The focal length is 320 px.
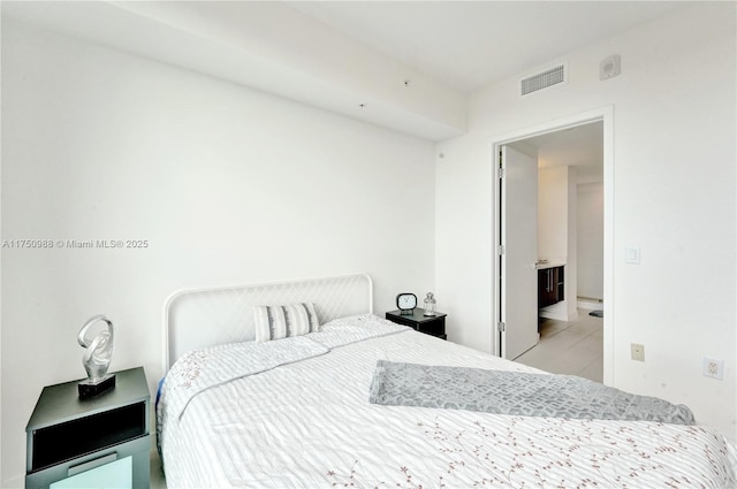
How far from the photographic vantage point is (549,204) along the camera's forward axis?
5.34 meters

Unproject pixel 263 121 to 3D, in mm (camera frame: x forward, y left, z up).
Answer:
(2363, 771, 902)

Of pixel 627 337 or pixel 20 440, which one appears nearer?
pixel 20 440

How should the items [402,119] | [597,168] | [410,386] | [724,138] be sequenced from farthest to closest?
[597,168], [402,119], [724,138], [410,386]

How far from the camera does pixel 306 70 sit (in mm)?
2107

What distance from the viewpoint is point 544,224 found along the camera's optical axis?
17.9 feet

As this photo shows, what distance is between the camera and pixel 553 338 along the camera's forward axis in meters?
4.16

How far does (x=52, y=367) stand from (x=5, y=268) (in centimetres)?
55

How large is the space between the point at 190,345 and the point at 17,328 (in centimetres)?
80

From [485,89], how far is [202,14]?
8.27ft

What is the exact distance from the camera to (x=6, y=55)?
5.16 ft

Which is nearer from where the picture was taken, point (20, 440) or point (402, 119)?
point (20, 440)

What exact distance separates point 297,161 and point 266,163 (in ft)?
0.85

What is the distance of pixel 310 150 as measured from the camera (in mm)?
2623

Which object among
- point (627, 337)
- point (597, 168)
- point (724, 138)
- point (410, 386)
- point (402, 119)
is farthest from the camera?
point (597, 168)

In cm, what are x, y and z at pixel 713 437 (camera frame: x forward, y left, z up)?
(118, -126, -71)

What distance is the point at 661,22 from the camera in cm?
214

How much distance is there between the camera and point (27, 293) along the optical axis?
162cm

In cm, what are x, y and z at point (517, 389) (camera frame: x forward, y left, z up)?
(153, -71, -69)

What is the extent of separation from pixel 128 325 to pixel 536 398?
86.6 inches

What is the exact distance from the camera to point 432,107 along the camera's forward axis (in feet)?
9.66

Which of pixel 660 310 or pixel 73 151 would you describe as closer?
pixel 73 151

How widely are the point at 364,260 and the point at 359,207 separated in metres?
0.49
